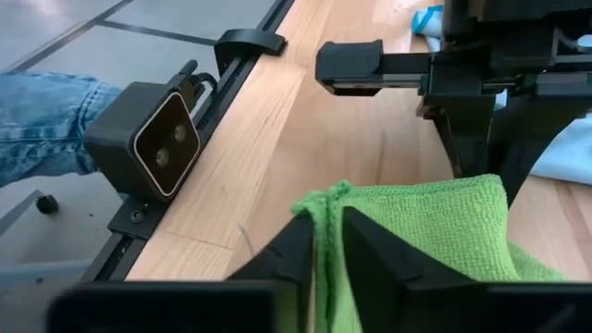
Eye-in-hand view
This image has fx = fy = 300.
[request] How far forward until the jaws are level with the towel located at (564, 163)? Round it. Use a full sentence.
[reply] The towel located at (564, 163) lies ahead of the gripper tips, along the gripper axis, by 8cm.
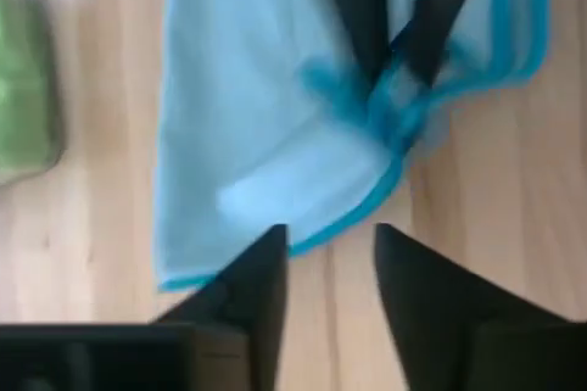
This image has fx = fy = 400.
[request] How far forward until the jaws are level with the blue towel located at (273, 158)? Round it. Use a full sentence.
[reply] The blue towel located at (273, 158) lies ahead of the gripper tips, along the gripper axis, by 11cm.
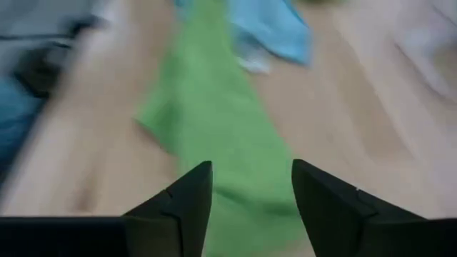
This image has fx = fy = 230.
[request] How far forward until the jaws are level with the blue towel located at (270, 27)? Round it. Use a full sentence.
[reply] The blue towel located at (270, 27) lies ahead of the gripper tips, along the gripper axis, by 29cm.
